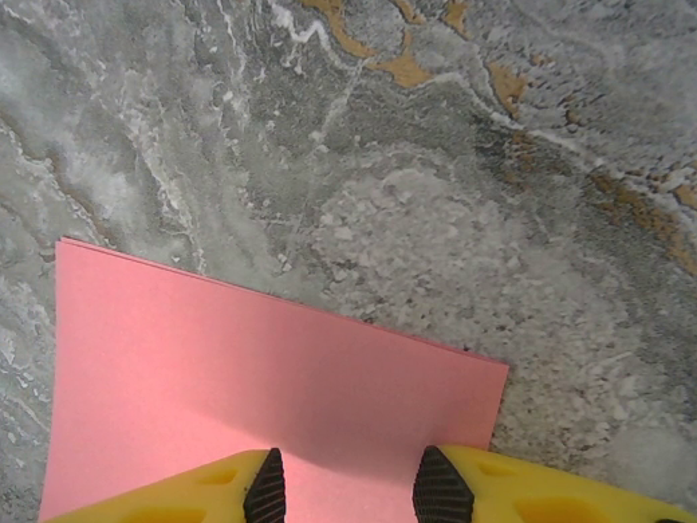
Measured from the camera, point (661, 468) is 78 millimeters away.
The distance between the lens and point (20, 303) is 120 millimeters.
In the real scene, point (594, 97) and point (595, 515) are separated by 56 millimeters, point to point.
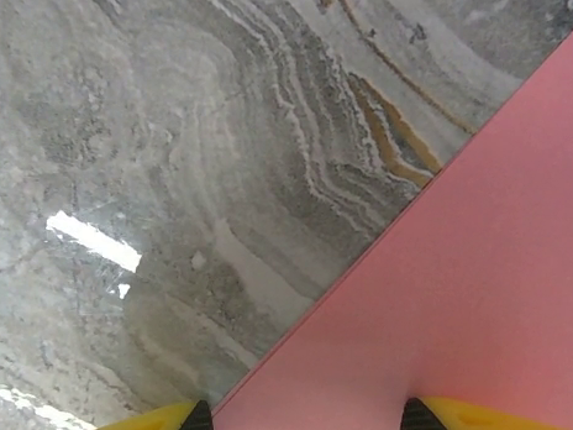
Measured from the camera, point (122, 334) is 88 millimeters away.
The distance between the lens and point (320, 330) is 86 millimeters.
In the real scene, point (268, 227) and point (320, 330) are separated by 21 millimeters, point to point.
